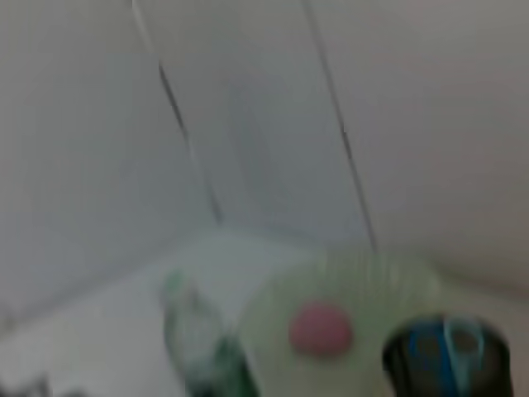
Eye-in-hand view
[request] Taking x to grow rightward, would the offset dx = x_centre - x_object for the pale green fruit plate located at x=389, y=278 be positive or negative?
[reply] negative
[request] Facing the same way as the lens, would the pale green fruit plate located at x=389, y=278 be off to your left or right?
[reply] right
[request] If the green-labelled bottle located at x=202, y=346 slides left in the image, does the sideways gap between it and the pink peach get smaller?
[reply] no
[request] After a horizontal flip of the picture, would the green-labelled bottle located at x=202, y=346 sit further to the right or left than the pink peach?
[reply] right
